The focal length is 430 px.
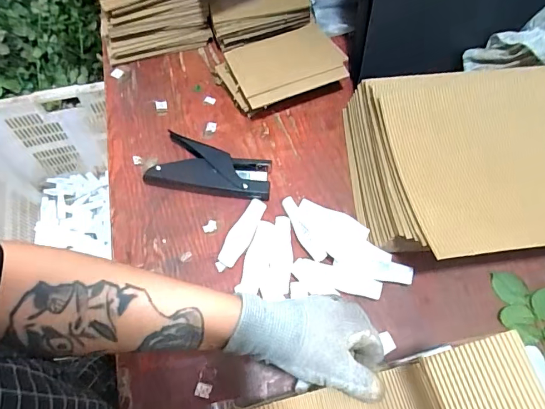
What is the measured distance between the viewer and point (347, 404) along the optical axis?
34.5 cm

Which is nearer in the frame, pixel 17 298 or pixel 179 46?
pixel 17 298

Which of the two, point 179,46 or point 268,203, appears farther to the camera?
point 179,46

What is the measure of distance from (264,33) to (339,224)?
1.010 feet

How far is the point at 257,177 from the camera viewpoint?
0.54m

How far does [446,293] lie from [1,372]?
1.487 ft

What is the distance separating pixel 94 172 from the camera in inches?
57.55

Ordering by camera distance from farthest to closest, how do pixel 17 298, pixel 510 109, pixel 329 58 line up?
pixel 329 58 → pixel 510 109 → pixel 17 298

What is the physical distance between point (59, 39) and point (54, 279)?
5.108 ft

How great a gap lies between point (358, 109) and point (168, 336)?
0.39 meters

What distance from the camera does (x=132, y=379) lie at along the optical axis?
45.9cm

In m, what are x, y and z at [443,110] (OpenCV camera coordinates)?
(0.201, -0.110, 0.509)

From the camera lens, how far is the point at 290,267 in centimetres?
49.5

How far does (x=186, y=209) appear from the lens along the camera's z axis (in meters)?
0.54

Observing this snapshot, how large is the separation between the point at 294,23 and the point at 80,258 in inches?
18.22

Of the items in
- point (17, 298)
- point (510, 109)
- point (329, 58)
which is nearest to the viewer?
point (17, 298)

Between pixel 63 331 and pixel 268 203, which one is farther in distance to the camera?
pixel 268 203

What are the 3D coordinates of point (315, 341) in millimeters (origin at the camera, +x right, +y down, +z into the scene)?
(32, 102, 324)

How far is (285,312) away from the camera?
13.23 inches

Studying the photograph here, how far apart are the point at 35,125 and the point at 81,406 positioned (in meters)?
1.15

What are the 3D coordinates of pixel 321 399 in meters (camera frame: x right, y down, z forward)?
(0.039, 0.155, 0.344)

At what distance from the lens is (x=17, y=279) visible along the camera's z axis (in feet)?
0.99

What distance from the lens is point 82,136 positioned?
1.33 meters
